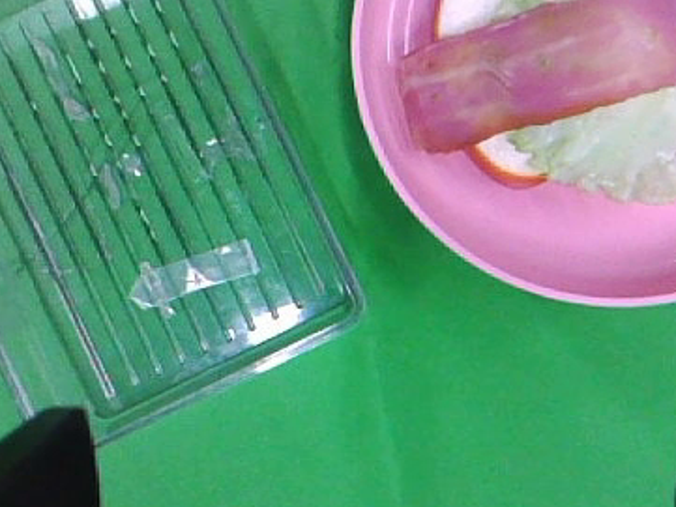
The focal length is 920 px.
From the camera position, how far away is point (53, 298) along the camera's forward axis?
40.3cm

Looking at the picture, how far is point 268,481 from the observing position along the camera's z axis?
39.9cm

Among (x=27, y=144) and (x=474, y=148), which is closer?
(x=474, y=148)

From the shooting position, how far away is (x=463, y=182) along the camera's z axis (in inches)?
15.08

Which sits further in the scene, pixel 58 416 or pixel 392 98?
pixel 392 98

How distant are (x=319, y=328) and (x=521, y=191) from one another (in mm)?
104

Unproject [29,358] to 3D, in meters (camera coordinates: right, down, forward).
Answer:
(-0.131, 0.044, 0.404)

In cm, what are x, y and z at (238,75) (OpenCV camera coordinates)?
(-4.2, -7.6, 39.7)

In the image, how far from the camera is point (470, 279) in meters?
0.393

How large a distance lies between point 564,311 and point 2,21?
27.1 centimetres

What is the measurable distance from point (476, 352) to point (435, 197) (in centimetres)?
7.1

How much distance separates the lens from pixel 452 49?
36.7cm

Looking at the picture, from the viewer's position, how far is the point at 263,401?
1.308 ft

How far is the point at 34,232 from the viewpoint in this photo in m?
0.403

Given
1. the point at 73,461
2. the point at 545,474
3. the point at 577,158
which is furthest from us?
the point at 545,474

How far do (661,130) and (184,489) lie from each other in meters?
0.247

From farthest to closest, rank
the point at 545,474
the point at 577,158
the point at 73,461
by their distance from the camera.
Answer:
the point at 545,474, the point at 577,158, the point at 73,461

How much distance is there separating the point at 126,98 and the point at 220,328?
0.107m

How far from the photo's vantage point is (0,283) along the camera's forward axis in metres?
0.405

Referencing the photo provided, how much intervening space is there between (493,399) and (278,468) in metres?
0.096

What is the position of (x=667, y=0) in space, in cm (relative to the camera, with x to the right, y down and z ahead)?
(12.8, -9.8, 35.1)

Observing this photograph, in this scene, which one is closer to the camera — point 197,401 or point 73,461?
point 73,461

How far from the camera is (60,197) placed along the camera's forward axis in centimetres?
40.3
